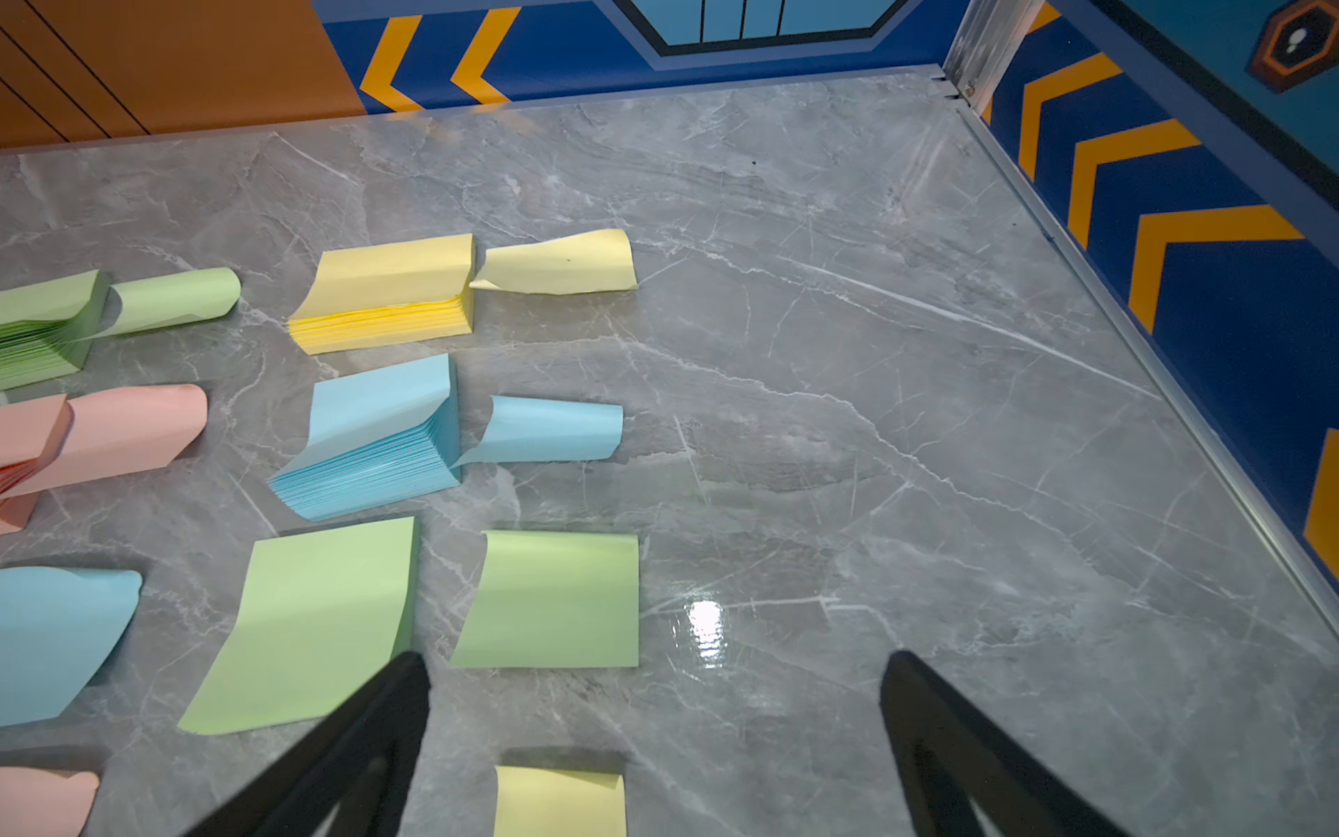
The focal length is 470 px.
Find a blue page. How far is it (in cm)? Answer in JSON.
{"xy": [537, 431], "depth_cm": 25.9}
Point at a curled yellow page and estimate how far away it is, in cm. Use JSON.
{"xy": [583, 263], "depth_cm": 32.3}
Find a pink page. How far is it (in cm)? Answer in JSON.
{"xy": [137, 425], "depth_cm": 26.4}
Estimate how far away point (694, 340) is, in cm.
29.7
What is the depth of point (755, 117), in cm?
40.5
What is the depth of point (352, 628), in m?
0.21
